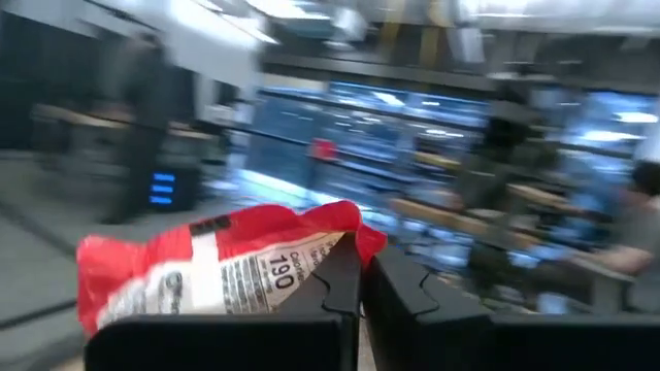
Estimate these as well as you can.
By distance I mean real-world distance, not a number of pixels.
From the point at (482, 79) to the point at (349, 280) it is 4.26 m.
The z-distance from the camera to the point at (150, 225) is 3.21 m.
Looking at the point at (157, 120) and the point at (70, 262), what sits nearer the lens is the point at (70, 262).
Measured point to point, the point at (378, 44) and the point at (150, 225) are 3.32 m apart.
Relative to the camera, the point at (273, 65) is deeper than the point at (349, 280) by 4.53 m.
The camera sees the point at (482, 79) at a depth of 3.77 m.
